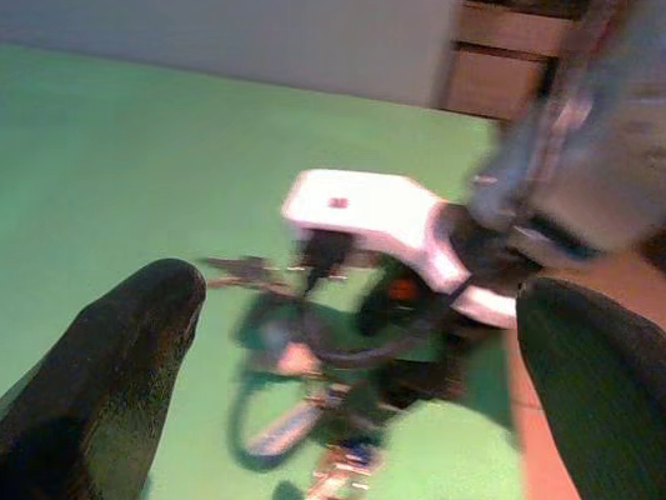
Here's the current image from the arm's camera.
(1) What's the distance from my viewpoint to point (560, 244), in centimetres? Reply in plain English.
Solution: From where the picture was taken, point (560, 244) is about 19.1 cm away.
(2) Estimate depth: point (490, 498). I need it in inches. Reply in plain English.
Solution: The depth of point (490, 498) is 10.3 in.
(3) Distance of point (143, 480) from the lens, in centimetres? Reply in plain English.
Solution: Point (143, 480) is at a depth of 7.7 cm.
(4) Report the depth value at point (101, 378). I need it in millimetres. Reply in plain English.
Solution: Relative to the camera, point (101, 378) sits at a depth of 61 mm.
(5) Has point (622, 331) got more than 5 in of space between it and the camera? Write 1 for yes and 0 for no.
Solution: 0
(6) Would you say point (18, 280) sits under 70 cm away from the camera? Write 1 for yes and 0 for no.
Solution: 1
